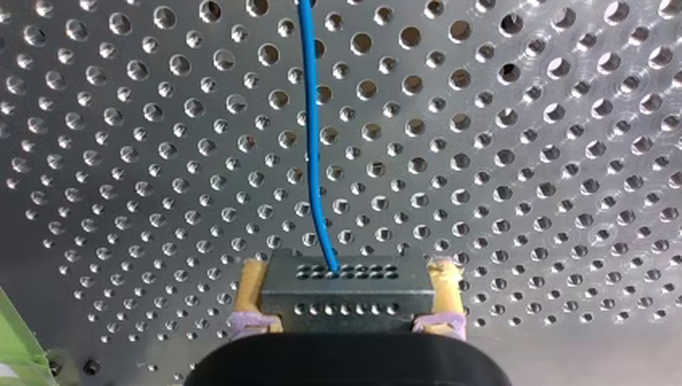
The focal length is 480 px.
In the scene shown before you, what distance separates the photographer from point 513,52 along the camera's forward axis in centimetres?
19.9

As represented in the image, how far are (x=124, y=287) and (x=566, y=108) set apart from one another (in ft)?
0.843

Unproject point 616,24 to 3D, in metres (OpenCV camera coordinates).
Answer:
(0.107, -0.071, 0.190)

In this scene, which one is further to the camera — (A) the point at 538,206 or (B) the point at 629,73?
(A) the point at 538,206

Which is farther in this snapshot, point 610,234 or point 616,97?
point 610,234

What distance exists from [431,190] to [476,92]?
0.053 metres

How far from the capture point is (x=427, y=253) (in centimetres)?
26.5

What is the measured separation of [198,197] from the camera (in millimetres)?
252

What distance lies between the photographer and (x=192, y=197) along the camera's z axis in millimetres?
252

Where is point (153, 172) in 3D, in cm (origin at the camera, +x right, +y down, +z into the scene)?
(-9.6, -1.7, 24.6)

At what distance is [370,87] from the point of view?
0.218 m

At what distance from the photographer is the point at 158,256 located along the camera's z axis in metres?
0.275

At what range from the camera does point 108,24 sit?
203mm

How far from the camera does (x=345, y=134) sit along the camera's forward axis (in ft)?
0.742

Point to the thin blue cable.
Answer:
(312, 135)

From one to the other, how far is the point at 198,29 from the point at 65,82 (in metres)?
0.070

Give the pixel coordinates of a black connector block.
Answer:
(346, 290)

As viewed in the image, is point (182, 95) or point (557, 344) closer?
point (182, 95)

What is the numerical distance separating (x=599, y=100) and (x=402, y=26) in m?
0.095
